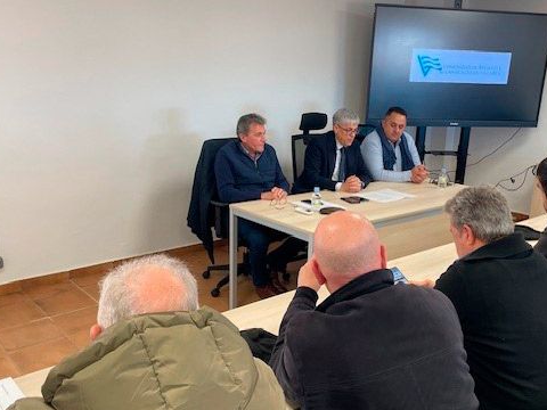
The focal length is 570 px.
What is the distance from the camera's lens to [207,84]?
443cm

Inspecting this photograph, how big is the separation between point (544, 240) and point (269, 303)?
0.98 meters

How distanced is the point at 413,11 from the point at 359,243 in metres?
4.11

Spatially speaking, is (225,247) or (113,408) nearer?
(113,408)

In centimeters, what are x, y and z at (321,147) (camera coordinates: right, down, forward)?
(35, -41, 411)

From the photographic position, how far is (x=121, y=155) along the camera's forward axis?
4141 millimetres

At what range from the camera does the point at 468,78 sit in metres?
5.24

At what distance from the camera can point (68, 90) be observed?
379 cm

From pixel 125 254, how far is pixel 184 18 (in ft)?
5.90

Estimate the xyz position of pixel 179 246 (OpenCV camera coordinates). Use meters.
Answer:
(-0.76, 0.34, 4.65)

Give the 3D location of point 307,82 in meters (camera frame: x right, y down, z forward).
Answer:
(0.30, -1.08, 5.04)

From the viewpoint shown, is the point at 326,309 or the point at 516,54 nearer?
the point at 326,309

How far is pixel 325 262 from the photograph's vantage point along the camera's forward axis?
4.79ft

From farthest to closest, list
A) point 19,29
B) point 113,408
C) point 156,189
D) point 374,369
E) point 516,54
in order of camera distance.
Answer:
point 516,54 → point 156,189 → point 19,29 → point 374,369 → point 113,408

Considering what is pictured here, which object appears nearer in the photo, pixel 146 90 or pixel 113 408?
pixel 113 408

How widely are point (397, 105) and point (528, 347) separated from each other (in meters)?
3.92

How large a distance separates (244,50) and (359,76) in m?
1.38

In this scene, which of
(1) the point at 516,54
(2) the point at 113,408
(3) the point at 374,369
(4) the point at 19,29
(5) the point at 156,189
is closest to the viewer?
(2) the point at 113,408

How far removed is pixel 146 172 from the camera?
4.30 m

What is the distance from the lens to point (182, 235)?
4646mm

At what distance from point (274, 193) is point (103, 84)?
1.45m

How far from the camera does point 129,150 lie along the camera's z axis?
417 centimetres

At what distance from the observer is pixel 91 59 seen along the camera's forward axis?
3.86 meters
